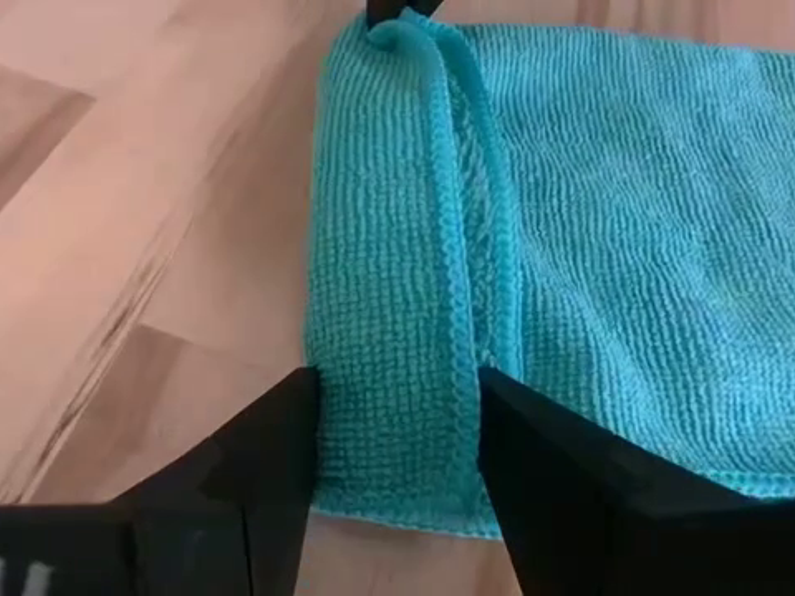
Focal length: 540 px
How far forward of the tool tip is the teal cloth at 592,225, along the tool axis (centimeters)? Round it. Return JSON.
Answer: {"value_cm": 3}
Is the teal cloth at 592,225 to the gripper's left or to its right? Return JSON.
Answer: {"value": "right"}
